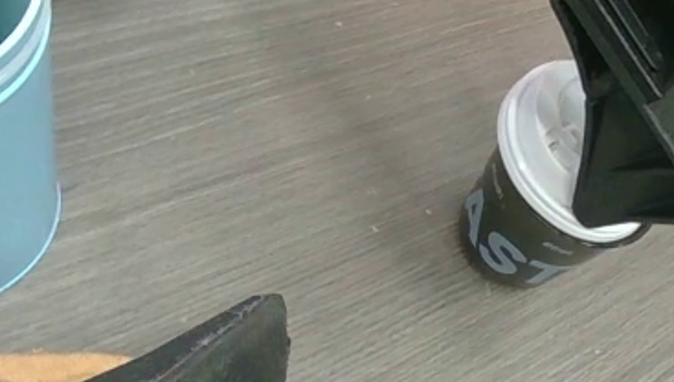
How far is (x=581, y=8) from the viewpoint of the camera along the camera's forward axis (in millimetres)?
245

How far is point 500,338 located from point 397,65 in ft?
0.588

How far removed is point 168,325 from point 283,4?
0.207m

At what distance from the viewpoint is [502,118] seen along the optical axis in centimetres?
35.5

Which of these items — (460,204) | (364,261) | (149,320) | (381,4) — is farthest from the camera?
(381,4)

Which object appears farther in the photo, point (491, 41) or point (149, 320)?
point (491, 41)

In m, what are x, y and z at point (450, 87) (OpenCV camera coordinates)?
(0.072, -0.065, 0.494)

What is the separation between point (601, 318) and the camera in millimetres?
442

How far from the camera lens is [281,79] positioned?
0.464 m

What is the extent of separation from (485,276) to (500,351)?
4.2 centimetres

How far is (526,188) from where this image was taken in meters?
0.359

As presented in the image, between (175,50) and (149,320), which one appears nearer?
(149,320)

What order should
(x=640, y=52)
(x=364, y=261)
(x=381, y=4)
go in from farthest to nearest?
1. (x=381, y=4)
2. (x=364, y=261)
3. (x=640, y=52)

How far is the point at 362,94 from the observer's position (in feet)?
1.555

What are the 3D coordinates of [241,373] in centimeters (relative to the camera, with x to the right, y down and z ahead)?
(-1.4, 2.8, 12.8)

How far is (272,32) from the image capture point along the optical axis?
478 mm

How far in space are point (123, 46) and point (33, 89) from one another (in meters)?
0.171

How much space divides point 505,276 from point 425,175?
0.078 m

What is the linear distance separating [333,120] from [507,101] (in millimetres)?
129

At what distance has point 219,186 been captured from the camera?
42.3cm

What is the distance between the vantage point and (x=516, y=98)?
35.8 cm

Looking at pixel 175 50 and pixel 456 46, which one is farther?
pixel 456 46

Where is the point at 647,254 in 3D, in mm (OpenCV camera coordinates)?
(195, 40, 474)
